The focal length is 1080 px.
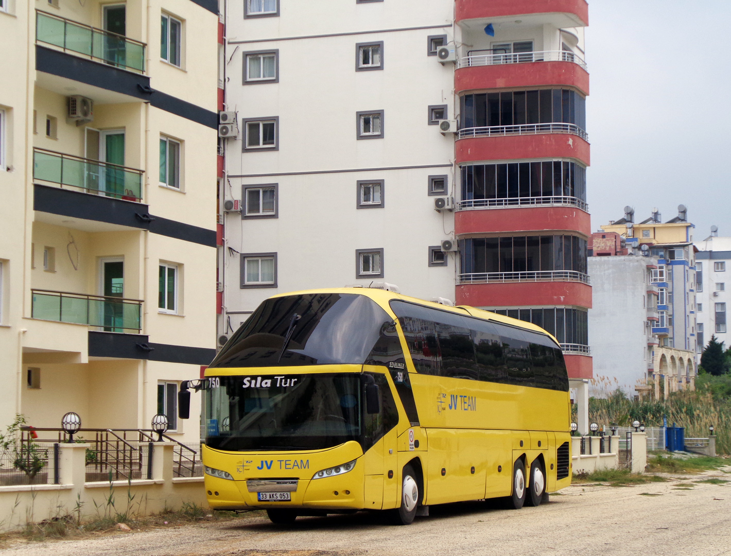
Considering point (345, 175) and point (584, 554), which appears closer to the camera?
point (584, 554)

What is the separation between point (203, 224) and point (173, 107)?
3.38 metres

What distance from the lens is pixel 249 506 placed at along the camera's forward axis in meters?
17.4

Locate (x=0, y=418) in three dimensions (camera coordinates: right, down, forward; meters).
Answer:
(-7.50, 2.88, 22.08)

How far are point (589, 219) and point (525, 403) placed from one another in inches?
950

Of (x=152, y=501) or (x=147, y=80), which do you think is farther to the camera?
(x=147, y=80)

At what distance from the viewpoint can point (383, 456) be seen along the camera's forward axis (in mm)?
17562

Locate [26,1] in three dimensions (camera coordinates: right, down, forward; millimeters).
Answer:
(-7458, -6088, 23656)

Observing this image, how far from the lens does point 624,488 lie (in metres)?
31.4

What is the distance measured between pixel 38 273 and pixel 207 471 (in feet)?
34.2

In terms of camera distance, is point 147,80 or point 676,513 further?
point 147,80

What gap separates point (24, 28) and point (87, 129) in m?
4.58

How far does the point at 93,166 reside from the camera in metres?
26.3

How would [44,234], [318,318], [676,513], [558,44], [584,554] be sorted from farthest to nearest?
1. [558,44]
2. [44,234]
3. [676,513]
4. [318,318]
5. [584,554]

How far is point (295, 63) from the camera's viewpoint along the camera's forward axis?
163 ft

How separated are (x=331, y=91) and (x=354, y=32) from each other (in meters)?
2.90

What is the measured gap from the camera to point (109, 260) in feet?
91.9

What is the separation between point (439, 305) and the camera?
21.2 metres

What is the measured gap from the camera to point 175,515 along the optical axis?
64.7ft

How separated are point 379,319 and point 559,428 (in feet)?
34.1

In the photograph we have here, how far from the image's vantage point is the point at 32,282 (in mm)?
25719

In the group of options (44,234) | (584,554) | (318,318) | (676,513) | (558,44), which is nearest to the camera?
(584,554)

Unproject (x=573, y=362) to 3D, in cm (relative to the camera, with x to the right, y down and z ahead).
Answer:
(877, 354, 4528)
